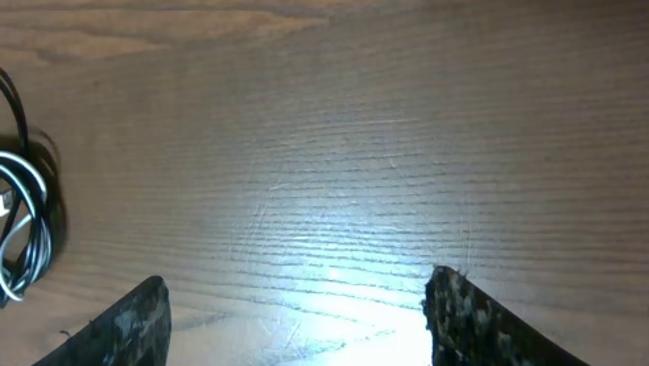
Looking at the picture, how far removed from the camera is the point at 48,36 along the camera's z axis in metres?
0.272

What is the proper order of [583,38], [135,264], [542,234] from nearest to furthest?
[583,38] → [542,234] → [135,264]

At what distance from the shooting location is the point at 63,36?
27.0 centimetres

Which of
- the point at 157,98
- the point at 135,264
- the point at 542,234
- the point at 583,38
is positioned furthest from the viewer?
the point at 135,264

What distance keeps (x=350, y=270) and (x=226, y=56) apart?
0.483 ft

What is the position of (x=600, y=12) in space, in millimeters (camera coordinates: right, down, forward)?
(127, -79, 203)

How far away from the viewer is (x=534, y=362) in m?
0.064

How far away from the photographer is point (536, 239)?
232mm

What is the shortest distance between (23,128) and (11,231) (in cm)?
8.2

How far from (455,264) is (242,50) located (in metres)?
0.171

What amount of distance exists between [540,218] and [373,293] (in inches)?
3.89

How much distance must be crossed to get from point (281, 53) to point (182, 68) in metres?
0.065

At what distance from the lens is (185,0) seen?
0.245 meters

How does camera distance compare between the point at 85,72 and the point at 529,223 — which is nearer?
the point at 529,223

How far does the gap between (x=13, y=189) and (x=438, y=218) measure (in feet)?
0.980

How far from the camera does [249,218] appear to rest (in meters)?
0.268

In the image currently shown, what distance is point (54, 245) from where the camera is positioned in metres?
0.309

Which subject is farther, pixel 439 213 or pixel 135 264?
pixel 135 264

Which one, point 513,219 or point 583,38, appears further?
point 513,219

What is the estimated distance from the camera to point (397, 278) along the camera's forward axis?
10.02 inches

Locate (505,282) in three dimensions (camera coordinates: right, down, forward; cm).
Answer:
(9.7, 5.3, 24.1)

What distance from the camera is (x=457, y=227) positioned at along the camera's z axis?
9.46 inches

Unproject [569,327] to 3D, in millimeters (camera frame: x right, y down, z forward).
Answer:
(128, 75, 239)
